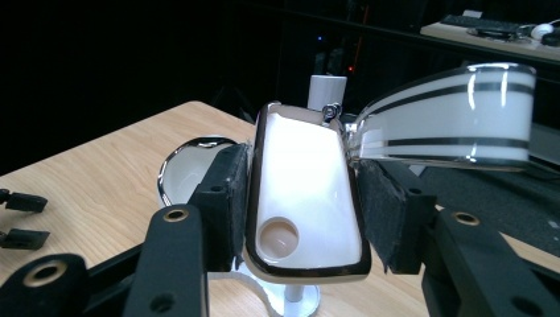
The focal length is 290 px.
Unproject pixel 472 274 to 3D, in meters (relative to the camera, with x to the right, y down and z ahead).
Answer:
(0.035, 0.021, 0.052)

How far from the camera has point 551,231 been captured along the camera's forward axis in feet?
4.184

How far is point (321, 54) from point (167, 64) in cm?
95.3

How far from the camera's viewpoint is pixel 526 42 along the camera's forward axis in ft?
3.008

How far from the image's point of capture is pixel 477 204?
1.400 m

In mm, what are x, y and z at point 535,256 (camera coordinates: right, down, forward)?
(344, 133, 384)

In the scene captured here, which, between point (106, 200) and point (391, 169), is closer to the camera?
point (391, 169)

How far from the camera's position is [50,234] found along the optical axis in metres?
0.382

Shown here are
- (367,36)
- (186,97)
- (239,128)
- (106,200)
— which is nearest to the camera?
(106,200)

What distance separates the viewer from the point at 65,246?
368 millimetres

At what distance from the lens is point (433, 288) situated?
68 millimetres

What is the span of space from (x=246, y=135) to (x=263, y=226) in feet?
1.707

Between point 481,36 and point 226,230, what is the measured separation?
122.8cm

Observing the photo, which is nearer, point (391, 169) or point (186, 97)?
point (391, 169)

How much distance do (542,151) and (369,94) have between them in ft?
2.923

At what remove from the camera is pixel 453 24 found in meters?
1.105

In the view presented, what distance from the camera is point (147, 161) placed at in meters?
0.516
